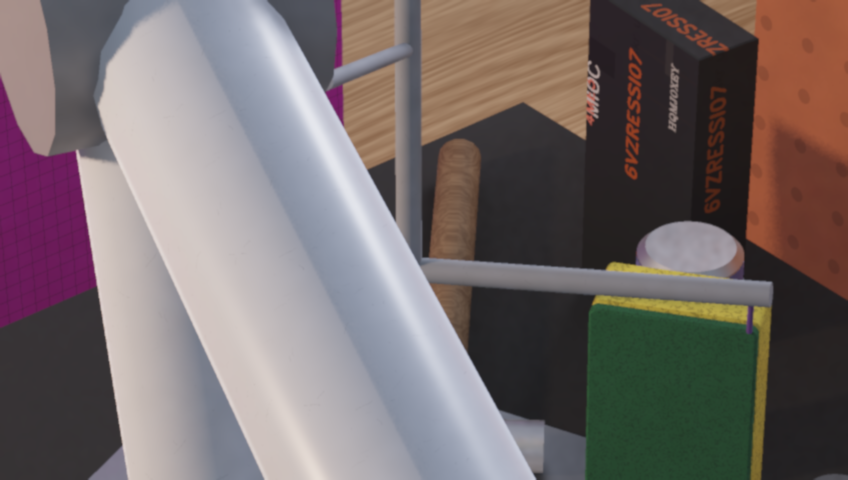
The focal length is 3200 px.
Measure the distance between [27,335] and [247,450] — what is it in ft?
2.146

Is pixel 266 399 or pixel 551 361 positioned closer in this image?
pixel 266 399

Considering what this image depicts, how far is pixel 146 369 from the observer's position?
1.110m

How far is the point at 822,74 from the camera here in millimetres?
2053

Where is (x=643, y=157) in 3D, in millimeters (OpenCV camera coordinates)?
(116, -44, 1692)

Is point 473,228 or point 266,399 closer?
point 266,399

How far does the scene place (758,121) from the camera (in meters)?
2.122

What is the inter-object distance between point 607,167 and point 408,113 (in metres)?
0.419

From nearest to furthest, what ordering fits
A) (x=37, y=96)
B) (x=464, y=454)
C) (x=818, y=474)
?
(x=464, y=454), (x=37, y=96), (x=818, y=474)

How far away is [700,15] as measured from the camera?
1.657 metres

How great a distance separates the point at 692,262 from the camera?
1.563 m

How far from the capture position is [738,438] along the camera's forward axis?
137.3 cm

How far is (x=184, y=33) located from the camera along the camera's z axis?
1.035 meters

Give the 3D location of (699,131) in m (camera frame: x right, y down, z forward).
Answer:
(0.142, -0.056, 1.645)

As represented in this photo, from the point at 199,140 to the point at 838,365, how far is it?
30.96 inches

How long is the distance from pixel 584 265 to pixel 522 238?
0.063 m

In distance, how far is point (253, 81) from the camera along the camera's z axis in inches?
40.04

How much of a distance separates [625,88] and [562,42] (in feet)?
5.058

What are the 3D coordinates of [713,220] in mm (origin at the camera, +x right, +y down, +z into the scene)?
(153, -10, 1684)

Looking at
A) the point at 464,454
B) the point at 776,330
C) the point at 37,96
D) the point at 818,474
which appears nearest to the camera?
the point at 464,454

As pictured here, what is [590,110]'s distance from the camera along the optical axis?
1.721 m

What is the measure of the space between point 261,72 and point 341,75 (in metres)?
0.171

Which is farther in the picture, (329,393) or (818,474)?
(818,474)
